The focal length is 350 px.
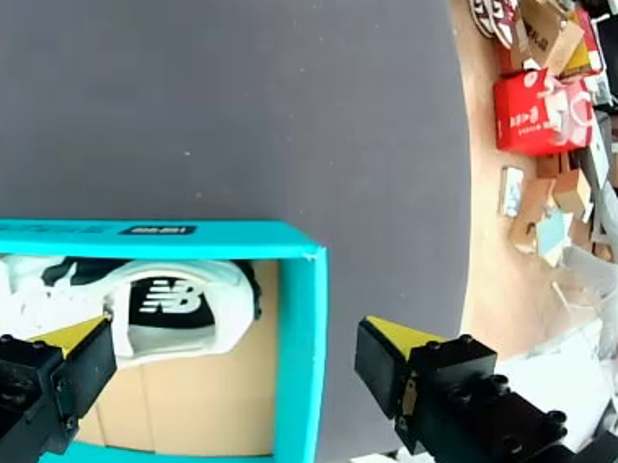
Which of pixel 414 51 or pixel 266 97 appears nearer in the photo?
pixel 266 97

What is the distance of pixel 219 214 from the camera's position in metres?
0.324

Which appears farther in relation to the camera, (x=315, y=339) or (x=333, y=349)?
(x=333, y=349)

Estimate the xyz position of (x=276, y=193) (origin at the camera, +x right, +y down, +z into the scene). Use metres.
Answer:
(-0.032, -0.037, 0.335)

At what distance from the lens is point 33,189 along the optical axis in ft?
0.896

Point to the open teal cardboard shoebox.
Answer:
(299, 349)

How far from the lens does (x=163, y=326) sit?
10.79 inches

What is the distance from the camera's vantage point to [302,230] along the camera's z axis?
0.346 metres

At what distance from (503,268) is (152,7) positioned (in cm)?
155.7

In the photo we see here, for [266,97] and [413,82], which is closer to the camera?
[266,97]

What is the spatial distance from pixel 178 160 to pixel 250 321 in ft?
0.556

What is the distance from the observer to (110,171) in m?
0.293

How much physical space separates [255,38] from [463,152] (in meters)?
0.275

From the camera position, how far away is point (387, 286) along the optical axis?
1.241ft

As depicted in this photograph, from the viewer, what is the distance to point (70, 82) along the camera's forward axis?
26.8 centimetres

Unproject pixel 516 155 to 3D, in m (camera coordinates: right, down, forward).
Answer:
(0.944, -0.297, 1.318)

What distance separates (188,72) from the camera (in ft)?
0.981

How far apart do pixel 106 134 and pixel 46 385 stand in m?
0.301
